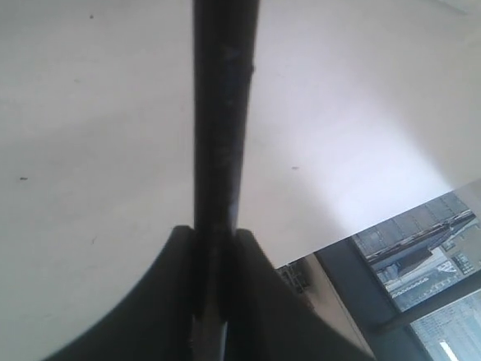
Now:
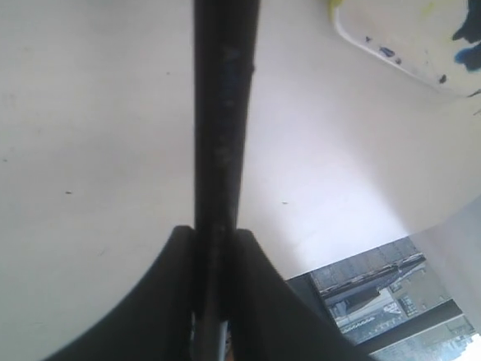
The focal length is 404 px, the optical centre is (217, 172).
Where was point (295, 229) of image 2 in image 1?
[322, 193]
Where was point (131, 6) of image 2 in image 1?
out of view
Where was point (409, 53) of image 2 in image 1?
out of view
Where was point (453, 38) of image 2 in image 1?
out of view
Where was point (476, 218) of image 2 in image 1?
out of view
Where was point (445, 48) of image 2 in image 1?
out of view
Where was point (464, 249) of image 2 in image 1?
out of view
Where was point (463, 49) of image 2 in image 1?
out of view
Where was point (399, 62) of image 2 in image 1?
out of view
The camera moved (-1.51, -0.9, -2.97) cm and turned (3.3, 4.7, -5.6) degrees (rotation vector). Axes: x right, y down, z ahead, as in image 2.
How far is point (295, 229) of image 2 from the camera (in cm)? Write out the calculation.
Match in image 1: (322, 193)
Lens distortion: small
Corrected for the turn = (322, 193) rotated by (-3.3, -4.7, 5.6) degrees = (284, 224)
Shift in x = 284 - 295 = -11 px
Pixels from centre = 284 - 217 = 67 px
Depth = (focal length * move right - pixels from centre * move ahead) / shift = (404 * (-1.51) - 67 * (-2.97)) / (-11) = (-610.04 - (-198.99)) / (-11) = -411.05 / (-11) = 37.4 cm
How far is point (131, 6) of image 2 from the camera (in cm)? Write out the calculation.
Match in image 1: out of view, so can't triangulate
Estimated depth ~ 13.7 cm
